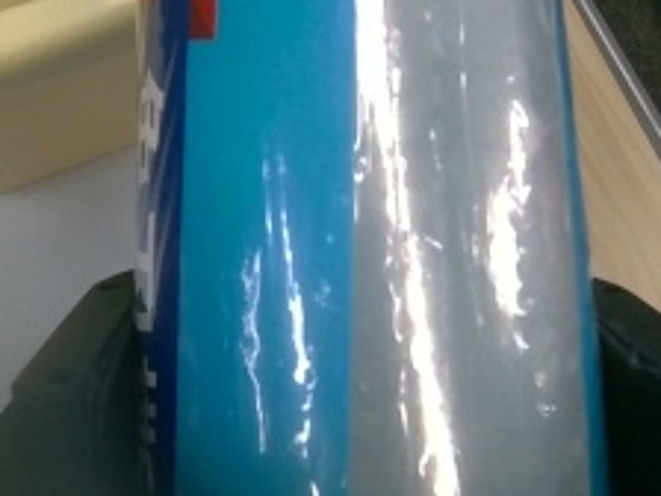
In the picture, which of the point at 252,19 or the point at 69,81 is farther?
the point at 69,81

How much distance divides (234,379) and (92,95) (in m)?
0.212

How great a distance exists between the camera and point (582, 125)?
0.421m

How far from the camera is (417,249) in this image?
0.071 m

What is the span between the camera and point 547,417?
2.81 inches

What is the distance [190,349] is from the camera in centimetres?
7.0

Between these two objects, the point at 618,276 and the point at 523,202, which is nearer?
the point at 523,202

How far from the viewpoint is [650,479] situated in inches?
2.93

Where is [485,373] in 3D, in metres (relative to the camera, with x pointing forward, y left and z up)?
(0.071, -0.017, -0.014)

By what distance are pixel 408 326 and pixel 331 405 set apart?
0.012m

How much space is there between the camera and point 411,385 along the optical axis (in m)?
0.069

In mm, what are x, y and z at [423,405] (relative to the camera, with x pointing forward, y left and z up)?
(69, -10, -17)

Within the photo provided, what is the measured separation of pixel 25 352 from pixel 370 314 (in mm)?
278

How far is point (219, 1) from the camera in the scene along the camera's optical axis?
0.074 meters

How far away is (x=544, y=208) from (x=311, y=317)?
0.097ft

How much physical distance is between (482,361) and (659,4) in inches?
56.19

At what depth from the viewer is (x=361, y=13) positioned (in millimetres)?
74

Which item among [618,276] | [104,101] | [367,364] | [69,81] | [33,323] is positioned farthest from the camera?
[618,276]

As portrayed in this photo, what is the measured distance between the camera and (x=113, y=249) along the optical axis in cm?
31.8

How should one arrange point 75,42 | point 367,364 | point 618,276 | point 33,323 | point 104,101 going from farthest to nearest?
1. point 618,276
2. point 33,323
3. point 104,101
4. point 75,42
5. point 367,364

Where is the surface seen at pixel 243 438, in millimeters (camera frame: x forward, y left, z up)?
(67, 9, -20)

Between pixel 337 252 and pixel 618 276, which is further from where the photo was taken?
pixel 618 276
